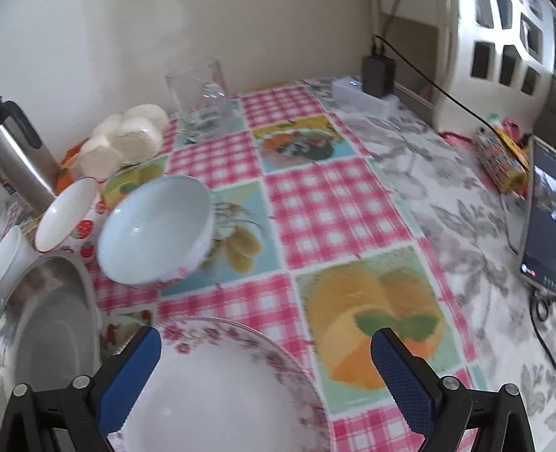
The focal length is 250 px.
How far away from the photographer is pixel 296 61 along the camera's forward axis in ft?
1.571

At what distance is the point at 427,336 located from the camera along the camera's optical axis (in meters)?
0.159

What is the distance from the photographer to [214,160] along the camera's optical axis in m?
0.318

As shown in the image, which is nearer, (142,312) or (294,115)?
(142,312)

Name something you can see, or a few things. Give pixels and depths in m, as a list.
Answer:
- desk [325, 210]: 0.246 m
- floral plate [226, 412]: 0.139 m

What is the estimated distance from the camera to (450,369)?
0.454 feet

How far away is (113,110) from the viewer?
1.462ft

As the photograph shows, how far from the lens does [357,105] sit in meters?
0.373

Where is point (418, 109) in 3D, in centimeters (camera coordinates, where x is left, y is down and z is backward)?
(-25.3, -21.6, -37.4)

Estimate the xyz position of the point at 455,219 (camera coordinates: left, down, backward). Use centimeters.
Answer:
(-18.9, -1.2, -22.3)

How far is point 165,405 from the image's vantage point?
14.2 centimetres

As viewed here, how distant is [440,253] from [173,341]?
0.241 m

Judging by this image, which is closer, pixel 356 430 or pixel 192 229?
pixel 356 430

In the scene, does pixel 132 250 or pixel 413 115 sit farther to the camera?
pixel 413 115

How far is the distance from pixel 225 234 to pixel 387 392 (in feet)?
0.649

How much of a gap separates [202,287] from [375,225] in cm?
16.8

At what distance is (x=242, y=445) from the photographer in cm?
12.4

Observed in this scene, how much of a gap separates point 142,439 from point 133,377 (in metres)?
0.131
